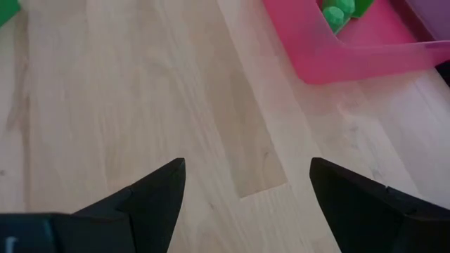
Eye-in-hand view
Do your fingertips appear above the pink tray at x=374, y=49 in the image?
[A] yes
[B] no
B
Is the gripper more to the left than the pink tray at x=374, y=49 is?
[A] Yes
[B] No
A
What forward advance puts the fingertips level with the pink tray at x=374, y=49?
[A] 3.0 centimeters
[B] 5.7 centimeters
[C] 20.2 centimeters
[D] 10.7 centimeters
D
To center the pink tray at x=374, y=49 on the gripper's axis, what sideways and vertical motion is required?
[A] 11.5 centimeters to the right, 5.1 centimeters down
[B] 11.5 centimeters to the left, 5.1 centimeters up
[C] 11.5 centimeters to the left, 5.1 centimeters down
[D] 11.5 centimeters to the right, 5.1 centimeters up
D
